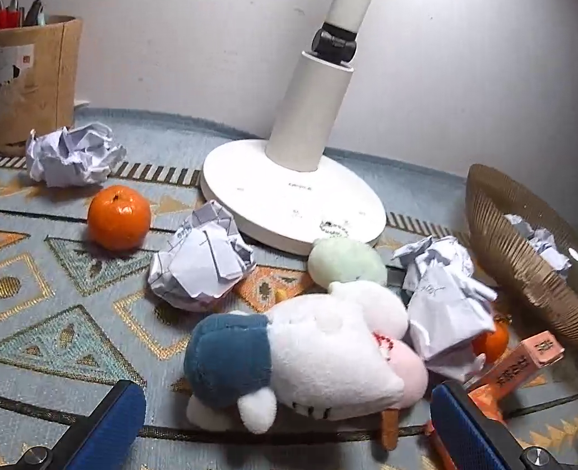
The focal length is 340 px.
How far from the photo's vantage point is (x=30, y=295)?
0.141 metres

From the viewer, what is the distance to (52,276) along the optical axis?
15.5cm

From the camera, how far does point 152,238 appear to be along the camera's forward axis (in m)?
0.202

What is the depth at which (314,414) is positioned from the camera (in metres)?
0.107

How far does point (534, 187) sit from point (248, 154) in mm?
422

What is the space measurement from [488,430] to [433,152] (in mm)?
367

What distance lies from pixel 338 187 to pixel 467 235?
0.574 ft

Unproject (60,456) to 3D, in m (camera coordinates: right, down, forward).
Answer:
(-0.056, 0.050, 0.055)

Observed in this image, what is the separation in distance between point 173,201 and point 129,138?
0.112m

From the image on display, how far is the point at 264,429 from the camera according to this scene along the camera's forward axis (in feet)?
0.341

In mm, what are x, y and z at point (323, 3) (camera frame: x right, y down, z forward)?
(33, -225, 273)

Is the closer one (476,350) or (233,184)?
(476,350)

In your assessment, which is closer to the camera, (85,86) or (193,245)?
(193,245)

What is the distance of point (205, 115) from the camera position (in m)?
0.334

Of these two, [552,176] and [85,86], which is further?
[552,176]

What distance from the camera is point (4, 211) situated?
0.585ft

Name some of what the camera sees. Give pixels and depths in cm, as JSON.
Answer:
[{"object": "green soft ball", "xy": [345, 260], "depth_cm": 19.4}, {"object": "white desk lamp", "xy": [295, 190], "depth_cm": 26.8}, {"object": "white plush toy", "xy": [322, 351], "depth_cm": 10.9}, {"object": "orange", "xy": [119, 217], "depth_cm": 17.1}]

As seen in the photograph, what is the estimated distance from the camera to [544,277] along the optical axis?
8.01 inches
